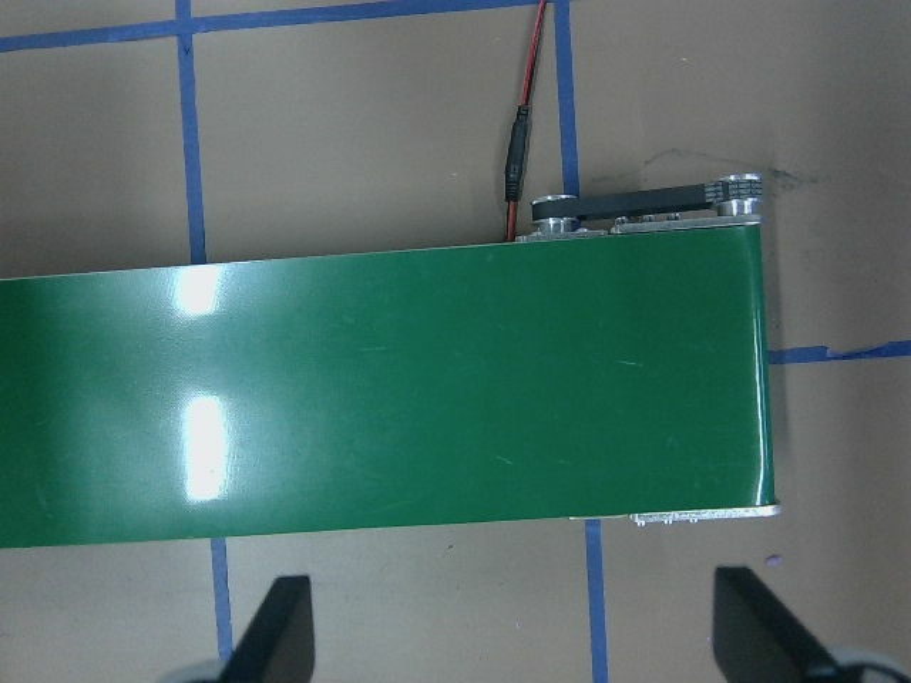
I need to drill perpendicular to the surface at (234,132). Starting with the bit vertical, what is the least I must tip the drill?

roughly 0°

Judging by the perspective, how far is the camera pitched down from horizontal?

roughly 87°

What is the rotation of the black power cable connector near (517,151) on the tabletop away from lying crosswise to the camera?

roughly 83°

